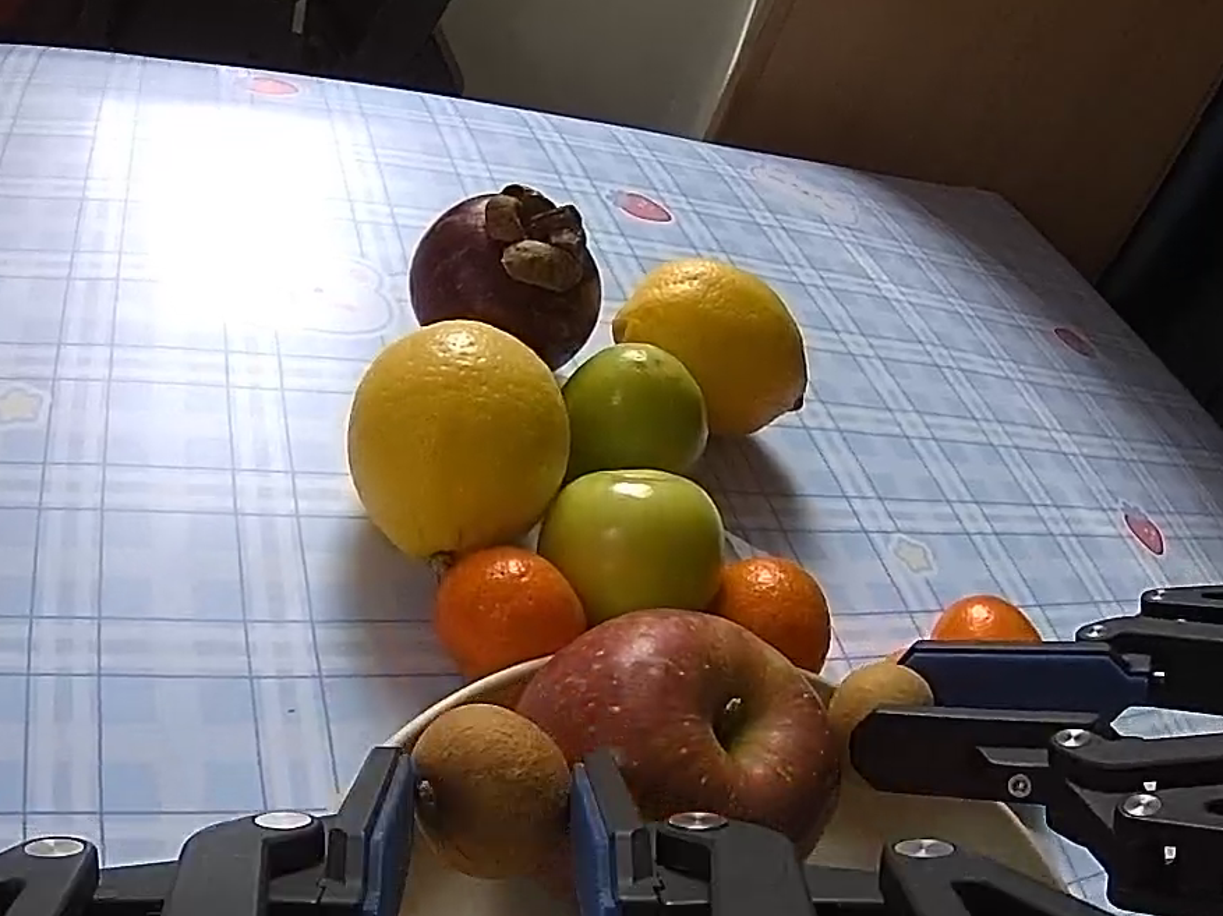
Which of the red apple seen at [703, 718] or the lemon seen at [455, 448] sits with a smaller gap to the image's upper border?
the lemon

One person says the lemon is left of the red apple in the camera view; another says right. Which word did the mistaken person use: left or right?
right

With y measured downward from the top of the image, whose center has the lower y number, the lemon or the red apple?
the lemon

If you number the objects in this photo along a horizontal line so that the lemon gets a smaller number than the red apple, do you start counting from the right or left?
left

